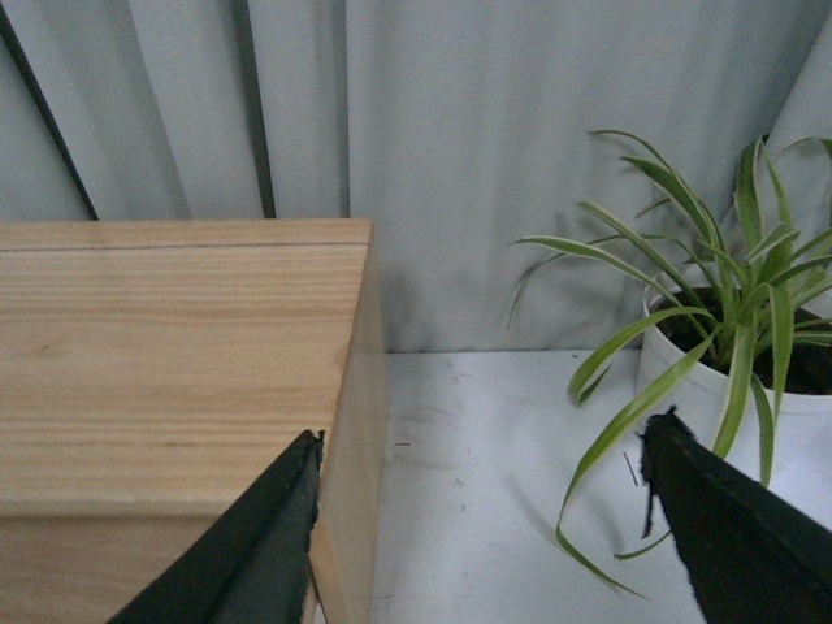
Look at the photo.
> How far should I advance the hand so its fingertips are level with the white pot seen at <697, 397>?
0.250m
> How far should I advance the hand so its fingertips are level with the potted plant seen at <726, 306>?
0.293m
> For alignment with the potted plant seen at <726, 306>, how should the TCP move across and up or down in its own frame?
Right 0.243m, down 0.132m
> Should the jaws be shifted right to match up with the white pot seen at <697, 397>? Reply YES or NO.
YES
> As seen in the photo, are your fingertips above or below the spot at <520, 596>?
Above
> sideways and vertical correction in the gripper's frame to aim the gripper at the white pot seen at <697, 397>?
Right 0.216m, down 0.191m
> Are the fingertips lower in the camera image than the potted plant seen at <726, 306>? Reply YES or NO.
YES
